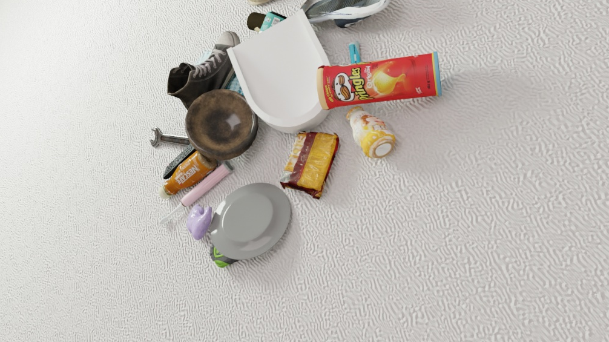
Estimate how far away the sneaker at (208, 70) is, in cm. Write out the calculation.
Edge pixels: (167, 92), (240, 41)
True size parallel to the image plane ≈ 21.2 cm
Size in the image = √((240 − 167)² + (92 − 41)²) = 89 px
Focal length ≈ 560 px
Distance from the camera = focal length × true size / size in the image = 560 × 21.2 / 89 = 133.4 cm
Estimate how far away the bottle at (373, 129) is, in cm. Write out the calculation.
Edge pixels: (350, 108), (388, 154)
True size parallel to the image plane ≈ 11.0 cm
Size in the image = √((388 − 350)² + (154 − 108)²) = 60 px
Distance from the camera = focal length × true size / size in the image = 560 × 11.0 / 60 = 102.7 cm
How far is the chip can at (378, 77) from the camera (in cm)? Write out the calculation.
Edge pixels: (316, 87), (439, 72)
True size parallel to the image plane ≈ 22.9 cm
Size in the image = √((439 − 316)² + (87 − 72)²) = 124 px
Distance from the camera = focal length × true size / size in the image = 560 × 22.9 / 124 = 103.4 cm
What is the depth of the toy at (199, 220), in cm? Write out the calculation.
Edge pixels: (208, 206), (194, 239)
True size parallel to the image plane ≈ 7.8 cm
Size in the image = √((208 − 194)² + (239 − 206)²) = 36 px
Distance from the camera = focal length × true size / size in the image = 560 × 7.8 / 36 = 121.3 cm
